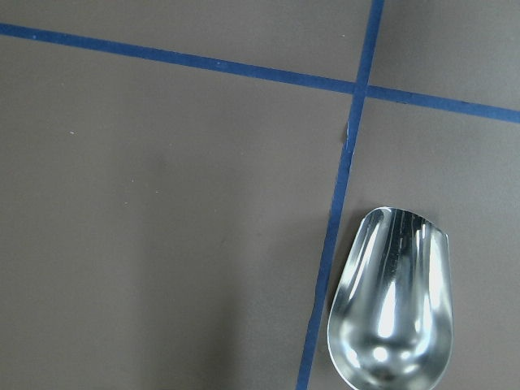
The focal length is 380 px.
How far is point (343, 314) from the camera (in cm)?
31.4
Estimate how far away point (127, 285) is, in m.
0.337
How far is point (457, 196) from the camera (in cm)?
32.2
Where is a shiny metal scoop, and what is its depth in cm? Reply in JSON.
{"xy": [391, 329], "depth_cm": 30.9}
